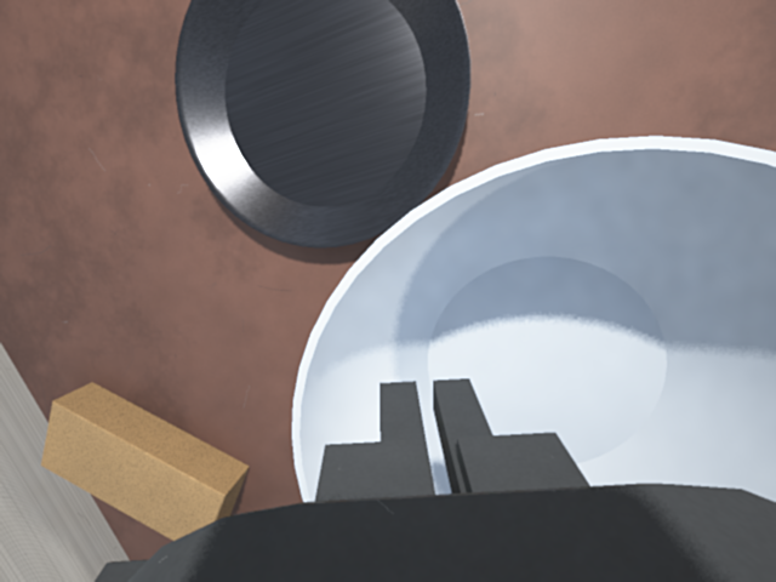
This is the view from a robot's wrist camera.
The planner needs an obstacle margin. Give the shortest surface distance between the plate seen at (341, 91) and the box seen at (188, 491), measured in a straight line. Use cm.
Around 16.8 cm
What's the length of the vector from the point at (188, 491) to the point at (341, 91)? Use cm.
Around 26.9 cm
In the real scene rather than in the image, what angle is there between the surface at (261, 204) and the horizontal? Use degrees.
Around 28 deg
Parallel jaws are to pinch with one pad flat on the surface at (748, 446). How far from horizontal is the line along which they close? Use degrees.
Around 29 deg
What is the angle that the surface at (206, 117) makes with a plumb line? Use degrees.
Around 62 deg
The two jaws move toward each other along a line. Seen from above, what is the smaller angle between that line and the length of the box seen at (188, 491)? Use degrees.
Around 26 deg
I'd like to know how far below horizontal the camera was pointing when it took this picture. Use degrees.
Around 73 deg
